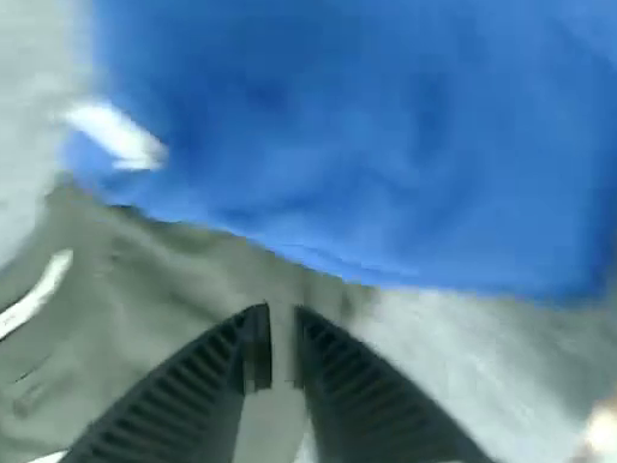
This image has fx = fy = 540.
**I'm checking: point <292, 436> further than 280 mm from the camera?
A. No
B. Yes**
A. No

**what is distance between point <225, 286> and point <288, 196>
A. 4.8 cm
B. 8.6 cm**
A. 4.8 cm

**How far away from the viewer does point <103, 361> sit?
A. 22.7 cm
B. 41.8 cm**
A. 22.7 cm

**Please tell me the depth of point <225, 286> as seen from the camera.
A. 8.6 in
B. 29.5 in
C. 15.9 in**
A. 8.6 in

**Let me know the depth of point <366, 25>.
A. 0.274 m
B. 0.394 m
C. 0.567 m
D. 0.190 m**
D. 0.190 m

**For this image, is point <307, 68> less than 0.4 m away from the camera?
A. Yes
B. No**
A. Yes

